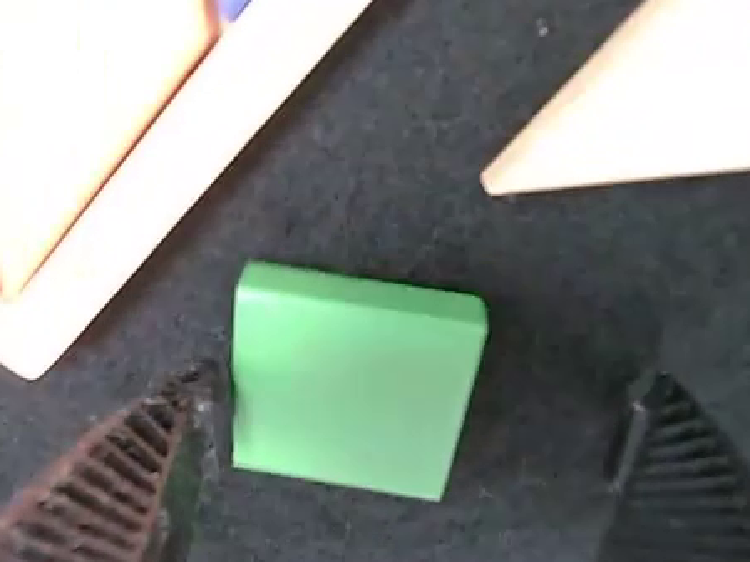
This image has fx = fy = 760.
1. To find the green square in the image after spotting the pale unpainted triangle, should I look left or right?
left
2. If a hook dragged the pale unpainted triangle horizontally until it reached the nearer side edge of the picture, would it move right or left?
right
